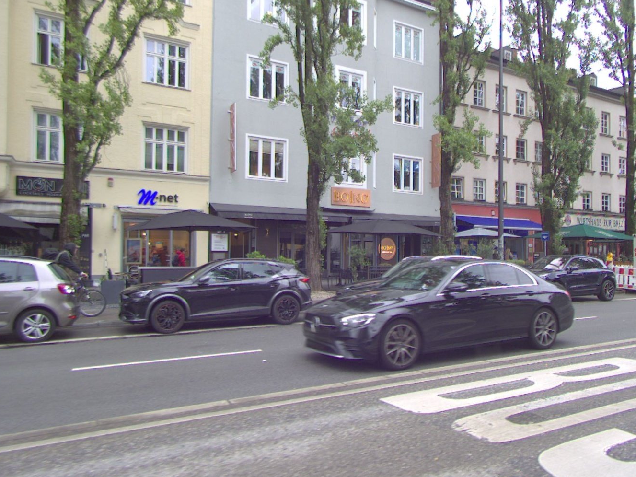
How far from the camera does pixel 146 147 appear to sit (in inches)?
839

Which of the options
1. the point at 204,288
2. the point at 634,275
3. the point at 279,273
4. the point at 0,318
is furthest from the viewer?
the point at 634,275

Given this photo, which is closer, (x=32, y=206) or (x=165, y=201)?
(x=32, y=206)

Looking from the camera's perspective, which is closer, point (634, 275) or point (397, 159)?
point (634, 275)

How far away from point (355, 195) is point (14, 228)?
14989 mm

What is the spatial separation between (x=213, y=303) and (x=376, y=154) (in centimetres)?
1791

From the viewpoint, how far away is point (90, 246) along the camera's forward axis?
65.0 ft

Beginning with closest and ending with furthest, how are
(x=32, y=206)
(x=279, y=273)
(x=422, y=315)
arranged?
1. (x=422, y=315)
2. (x=279, y=273)
3. (x=32, y=206)

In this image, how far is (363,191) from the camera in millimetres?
25054

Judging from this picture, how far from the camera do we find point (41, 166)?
19.1 m

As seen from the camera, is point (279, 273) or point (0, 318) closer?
point (0, 318)

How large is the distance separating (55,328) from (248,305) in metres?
3.93

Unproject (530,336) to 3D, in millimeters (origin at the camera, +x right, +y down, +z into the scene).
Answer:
(3787, 1679, 8247)

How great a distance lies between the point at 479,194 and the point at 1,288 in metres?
27.0

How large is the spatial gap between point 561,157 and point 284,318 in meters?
18.1

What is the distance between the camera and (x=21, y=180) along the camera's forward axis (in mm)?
18672

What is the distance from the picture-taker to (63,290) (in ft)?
30.4

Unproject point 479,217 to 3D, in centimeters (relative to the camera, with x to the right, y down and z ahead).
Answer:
(973, -120, 2818)

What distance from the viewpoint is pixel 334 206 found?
24883 mm

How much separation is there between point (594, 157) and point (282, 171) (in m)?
26.1

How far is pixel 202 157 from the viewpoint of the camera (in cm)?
2197

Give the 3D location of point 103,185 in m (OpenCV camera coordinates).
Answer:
(-8.95, -2.11, 20.07)

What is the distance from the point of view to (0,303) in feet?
28.7
